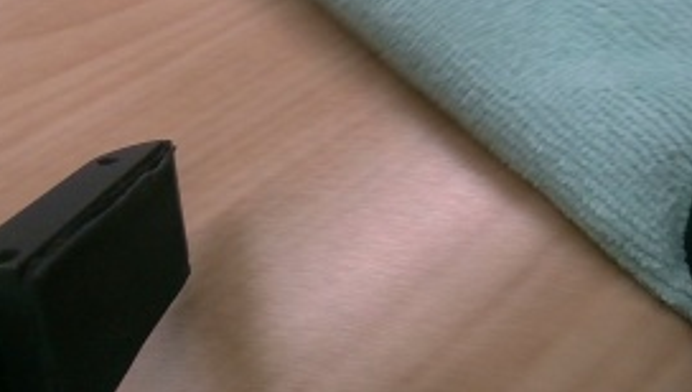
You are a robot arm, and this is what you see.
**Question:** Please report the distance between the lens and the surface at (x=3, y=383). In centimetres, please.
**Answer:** Roughly 6.5cm from the viewpoint.

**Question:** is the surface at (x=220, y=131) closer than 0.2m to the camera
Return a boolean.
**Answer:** True

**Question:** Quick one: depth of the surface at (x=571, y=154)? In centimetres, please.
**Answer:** 9.0cm.

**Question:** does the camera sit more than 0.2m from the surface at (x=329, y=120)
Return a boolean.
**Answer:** False

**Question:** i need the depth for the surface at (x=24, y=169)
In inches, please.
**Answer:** 4.8in or so.

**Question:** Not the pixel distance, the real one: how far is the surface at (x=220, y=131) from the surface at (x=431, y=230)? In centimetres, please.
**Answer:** Close to 4.9cm.

